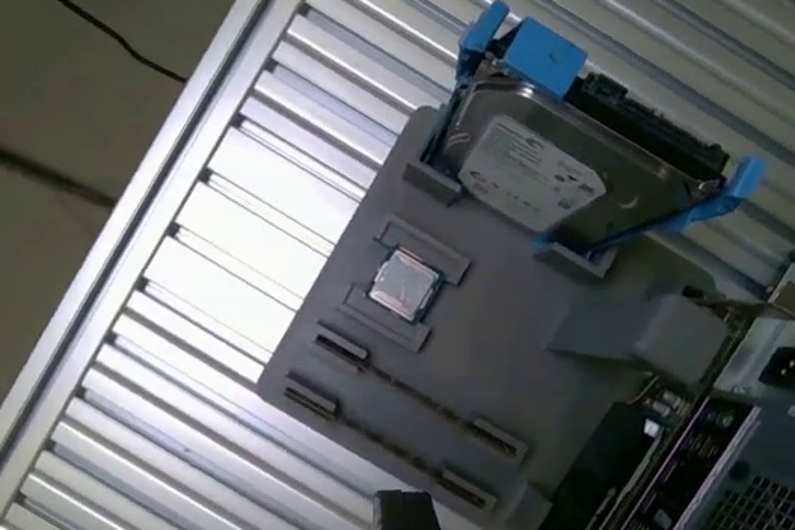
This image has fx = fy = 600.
A grasp on the square processor chip at <405, 284> requires a jaw opening of about 3 cm.
